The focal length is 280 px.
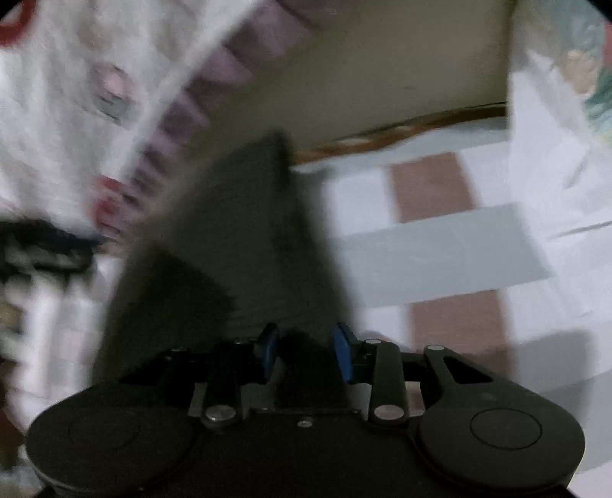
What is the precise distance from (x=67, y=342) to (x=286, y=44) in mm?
695

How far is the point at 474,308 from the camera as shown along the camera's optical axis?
155mm

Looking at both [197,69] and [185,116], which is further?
[185,116]

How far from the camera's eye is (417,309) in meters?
0.17

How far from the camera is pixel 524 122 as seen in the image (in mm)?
153

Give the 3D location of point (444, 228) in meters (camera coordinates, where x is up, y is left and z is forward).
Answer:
(0.027, -0.100, 0.188)

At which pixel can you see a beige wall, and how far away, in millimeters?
[382, 77], 201 millimeters

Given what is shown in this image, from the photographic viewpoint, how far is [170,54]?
0.18 metres

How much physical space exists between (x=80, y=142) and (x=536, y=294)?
488 mm

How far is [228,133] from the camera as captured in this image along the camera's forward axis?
26.3 cm

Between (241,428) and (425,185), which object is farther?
(425,185)

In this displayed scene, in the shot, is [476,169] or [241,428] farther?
[476,169]

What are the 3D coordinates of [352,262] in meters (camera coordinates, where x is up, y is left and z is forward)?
(0.003, -0.036, 0.214)

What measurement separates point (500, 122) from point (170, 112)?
0.32 meters

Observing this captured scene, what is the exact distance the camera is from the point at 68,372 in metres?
0.41

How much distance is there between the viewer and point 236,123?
9.91 inches

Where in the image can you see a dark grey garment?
[237,245]

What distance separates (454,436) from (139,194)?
0.43 meters

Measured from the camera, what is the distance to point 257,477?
39mm
